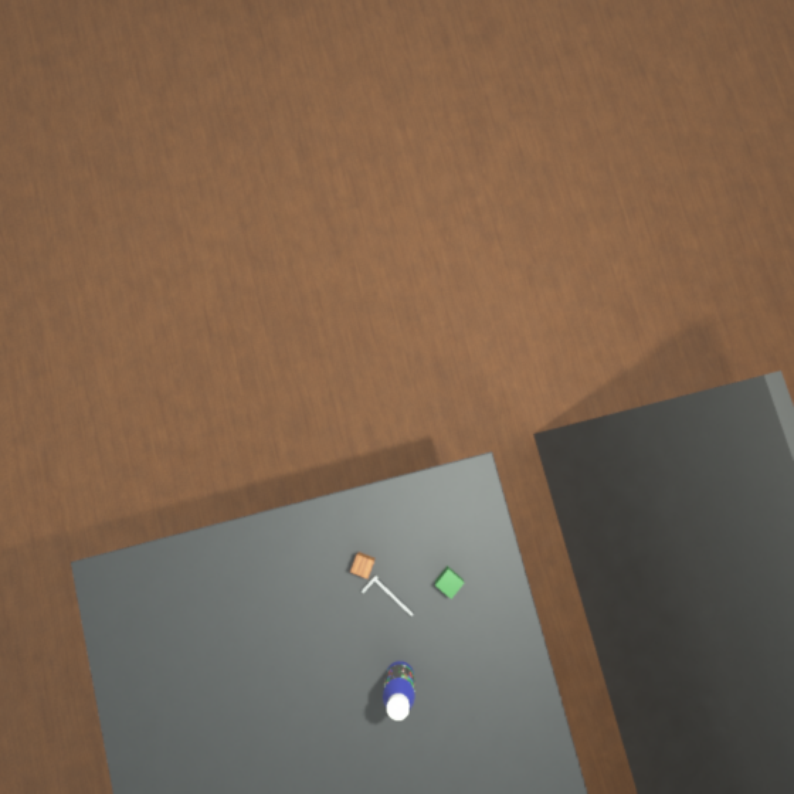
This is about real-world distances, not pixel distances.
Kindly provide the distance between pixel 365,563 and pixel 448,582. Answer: 137 millimeters
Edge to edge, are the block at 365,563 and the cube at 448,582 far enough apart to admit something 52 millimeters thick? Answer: Yes
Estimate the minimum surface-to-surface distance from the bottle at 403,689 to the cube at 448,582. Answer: 130 millimeters
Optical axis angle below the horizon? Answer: 83°
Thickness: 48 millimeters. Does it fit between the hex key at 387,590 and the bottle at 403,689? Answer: Yes
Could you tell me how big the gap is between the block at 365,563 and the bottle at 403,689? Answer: 143 millimeters
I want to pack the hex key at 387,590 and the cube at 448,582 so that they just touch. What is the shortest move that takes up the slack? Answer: 59 millimeters
